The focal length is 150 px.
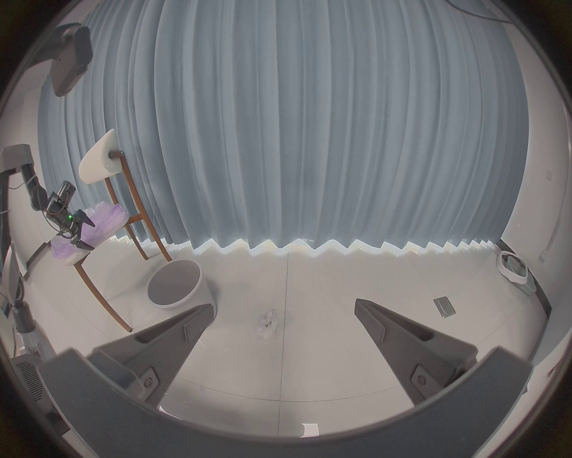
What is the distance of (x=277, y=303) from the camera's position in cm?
63.0

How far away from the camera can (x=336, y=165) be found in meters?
0.65

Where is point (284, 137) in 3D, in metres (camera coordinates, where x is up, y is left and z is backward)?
(0.390, 0.002, -0.597)

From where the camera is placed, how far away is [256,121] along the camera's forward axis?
58.8 cm

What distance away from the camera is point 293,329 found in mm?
530

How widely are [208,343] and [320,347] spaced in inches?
16.58

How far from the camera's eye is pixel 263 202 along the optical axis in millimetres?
824

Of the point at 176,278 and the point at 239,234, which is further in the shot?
the point at 239,234

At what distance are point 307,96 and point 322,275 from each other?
0.82 metres

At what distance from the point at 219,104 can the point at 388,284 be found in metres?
1.18

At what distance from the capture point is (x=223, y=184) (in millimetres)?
773

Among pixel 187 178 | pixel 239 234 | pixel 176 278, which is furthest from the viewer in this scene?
pixel 239 234

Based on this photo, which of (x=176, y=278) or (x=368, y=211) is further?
(x=368, y=211)

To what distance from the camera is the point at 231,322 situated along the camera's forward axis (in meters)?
0.55

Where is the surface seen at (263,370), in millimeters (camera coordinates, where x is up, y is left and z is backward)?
(-473, 74, -405)

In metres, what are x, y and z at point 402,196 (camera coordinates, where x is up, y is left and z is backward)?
(0.175, -0.621, -0.692)

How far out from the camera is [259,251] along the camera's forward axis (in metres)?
0.91

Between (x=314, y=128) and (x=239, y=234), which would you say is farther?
(x=239, y=234)

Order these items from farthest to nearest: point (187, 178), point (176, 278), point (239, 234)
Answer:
point (239, 234) → point (187, 178) → point (176, 278)

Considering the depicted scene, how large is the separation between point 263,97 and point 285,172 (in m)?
0.34

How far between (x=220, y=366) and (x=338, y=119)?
3.395ft

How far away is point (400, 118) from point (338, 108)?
0.29m

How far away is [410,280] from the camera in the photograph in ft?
2.15
